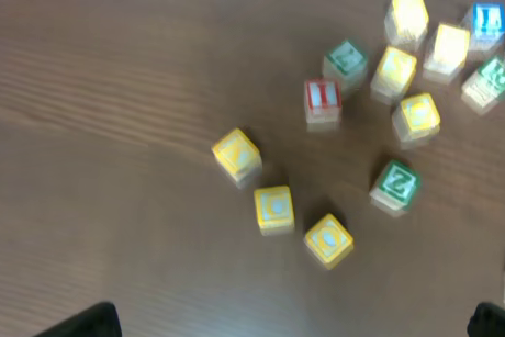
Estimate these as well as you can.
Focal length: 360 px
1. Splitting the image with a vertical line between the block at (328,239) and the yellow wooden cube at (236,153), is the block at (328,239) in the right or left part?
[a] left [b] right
b
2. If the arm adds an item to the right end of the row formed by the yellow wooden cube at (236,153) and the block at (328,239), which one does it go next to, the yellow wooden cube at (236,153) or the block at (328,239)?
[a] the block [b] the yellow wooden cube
a
